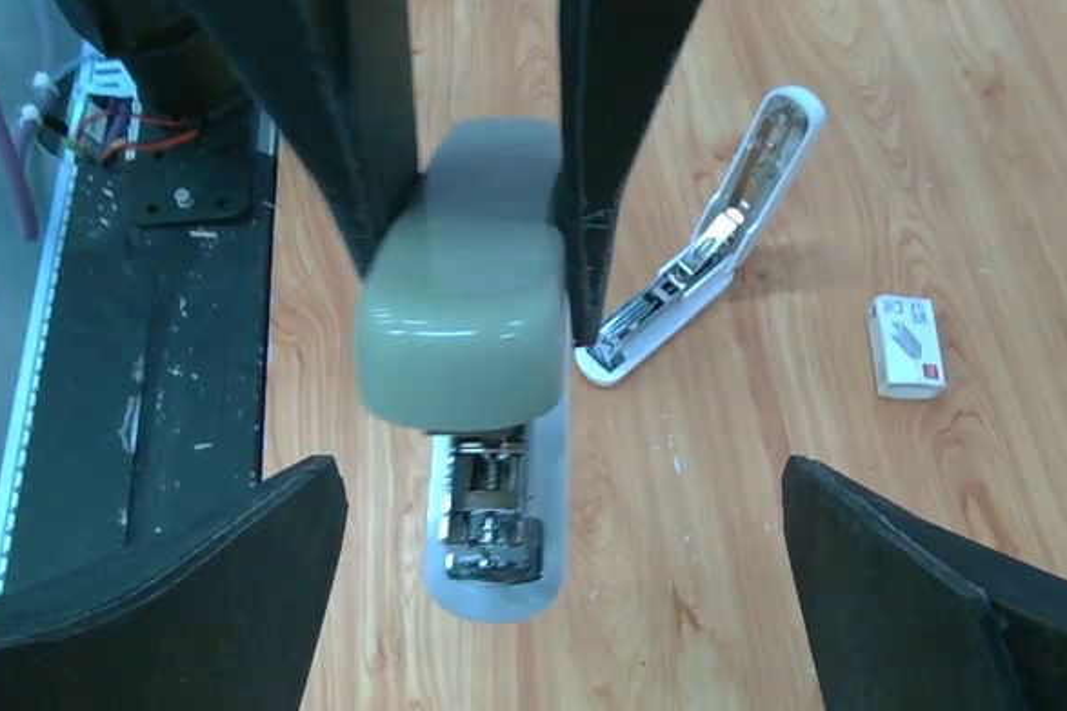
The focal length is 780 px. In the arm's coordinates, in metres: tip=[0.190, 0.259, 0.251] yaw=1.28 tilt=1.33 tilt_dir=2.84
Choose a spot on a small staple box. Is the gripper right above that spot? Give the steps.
Small staple box: pixel (902, 317)
Going straight down, the gripper lands at: (533, 481)
Offset right in the image ≈ 0.195 m
Offset up in the image ≈ 0.168 m
Image right, in the arm's axes = (cos(yaw), sin(yaw)) = (cos(1.28), sin(1.28)) = (0.287, 0.958)
Image up, in the arm's axes = (-sin(yaw), cos(yaw)) = (-0.958, 0.287)
Move = offset right * image right + offset up * image up = 0.195 * (0.287, 0.958) + 0.168 * (-0.958, 0.287) = (-0.105, 0.235) m
New position = tip + move = (0.190, 0.259) + (-0.105, 0.235) = (0.085, 0.494) m
Length of the move = sqrt((-0.105)^2 + 0.235^2) = 0.257 m
Lined up (within 0.02 m)? 0.257 >= 0.02, so no
